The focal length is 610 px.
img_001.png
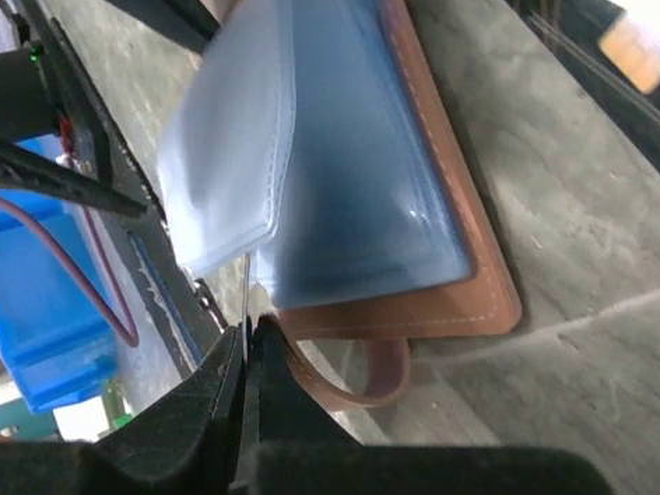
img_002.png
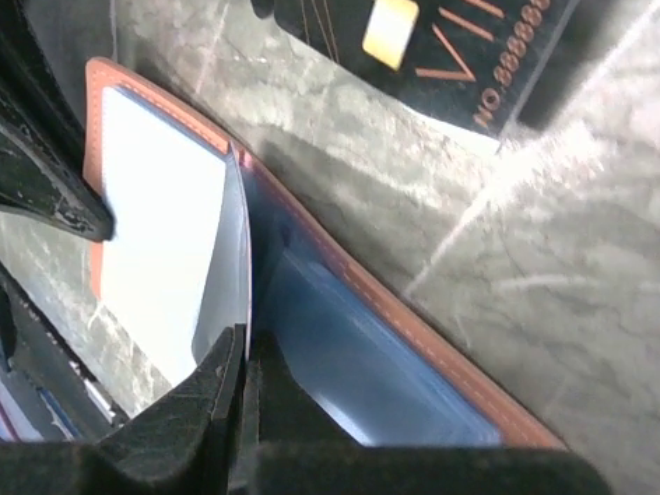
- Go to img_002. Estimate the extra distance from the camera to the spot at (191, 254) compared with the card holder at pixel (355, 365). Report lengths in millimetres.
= 34
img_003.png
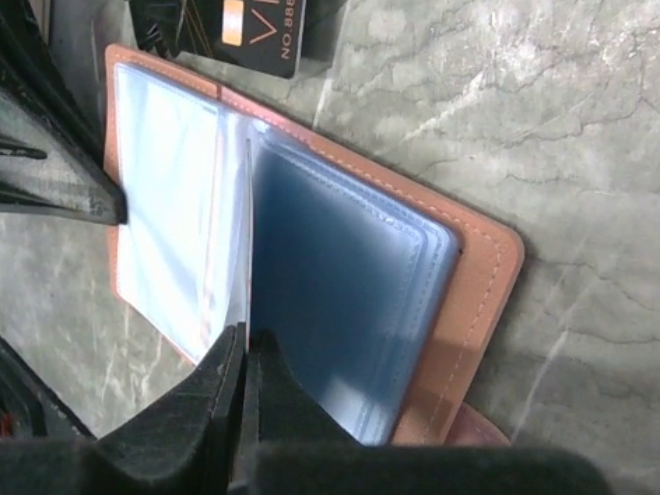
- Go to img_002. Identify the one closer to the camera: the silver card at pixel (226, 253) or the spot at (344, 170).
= spot at (344, 170)
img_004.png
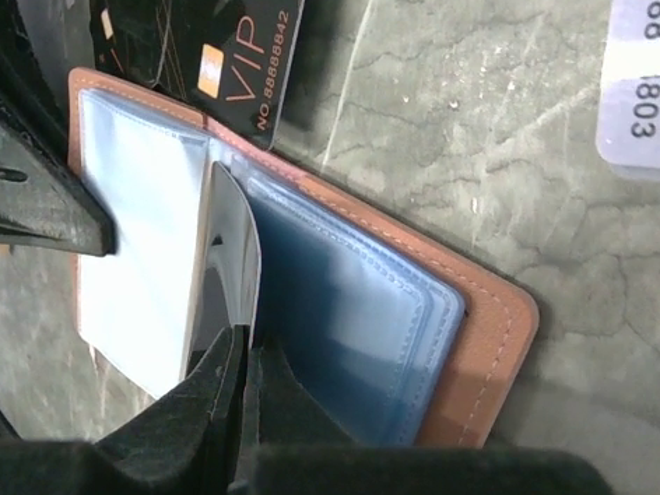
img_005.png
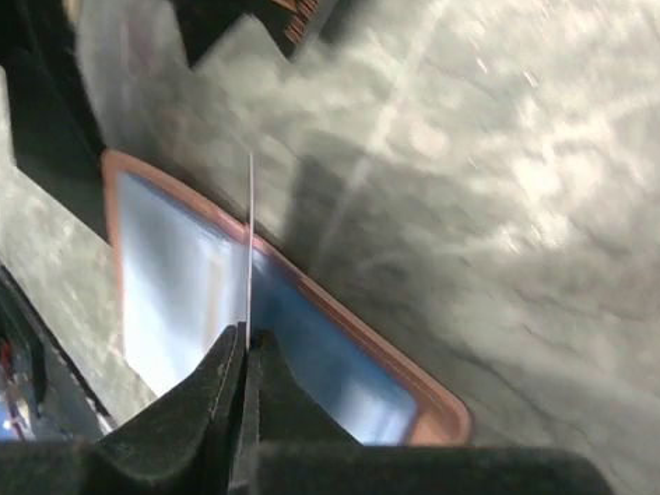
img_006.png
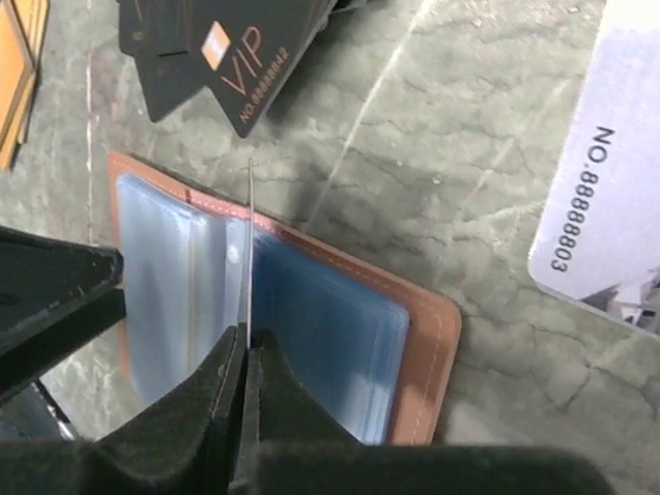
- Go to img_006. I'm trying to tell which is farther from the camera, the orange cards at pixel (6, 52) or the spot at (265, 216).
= orange cards at pixel (6, 52)
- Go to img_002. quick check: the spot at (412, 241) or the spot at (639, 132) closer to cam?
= spot at (639, 132)
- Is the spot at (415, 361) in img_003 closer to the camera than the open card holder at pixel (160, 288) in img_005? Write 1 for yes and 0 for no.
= 1
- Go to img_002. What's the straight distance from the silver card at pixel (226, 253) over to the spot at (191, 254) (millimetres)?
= 19
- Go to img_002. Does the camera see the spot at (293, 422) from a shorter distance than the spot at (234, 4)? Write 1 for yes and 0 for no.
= 1
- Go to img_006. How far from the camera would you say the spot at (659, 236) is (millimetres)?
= 96
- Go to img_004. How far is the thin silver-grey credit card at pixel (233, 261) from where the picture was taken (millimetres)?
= 152
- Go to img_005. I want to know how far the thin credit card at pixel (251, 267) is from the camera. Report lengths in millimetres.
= 180
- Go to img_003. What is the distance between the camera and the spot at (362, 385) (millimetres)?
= 141
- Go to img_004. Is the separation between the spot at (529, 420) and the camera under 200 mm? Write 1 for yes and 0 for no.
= 1
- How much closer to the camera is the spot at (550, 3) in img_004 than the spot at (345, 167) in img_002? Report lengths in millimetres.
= 37
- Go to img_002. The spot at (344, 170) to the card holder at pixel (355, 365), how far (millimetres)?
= 45
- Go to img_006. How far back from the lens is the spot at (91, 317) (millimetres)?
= 233
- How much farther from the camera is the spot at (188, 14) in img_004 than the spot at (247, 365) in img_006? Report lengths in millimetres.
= 36
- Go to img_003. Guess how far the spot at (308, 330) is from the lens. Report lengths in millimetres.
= 152
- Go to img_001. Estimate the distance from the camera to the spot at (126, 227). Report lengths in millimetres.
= 396
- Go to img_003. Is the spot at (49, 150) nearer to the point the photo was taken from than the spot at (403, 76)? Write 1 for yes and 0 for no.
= 0
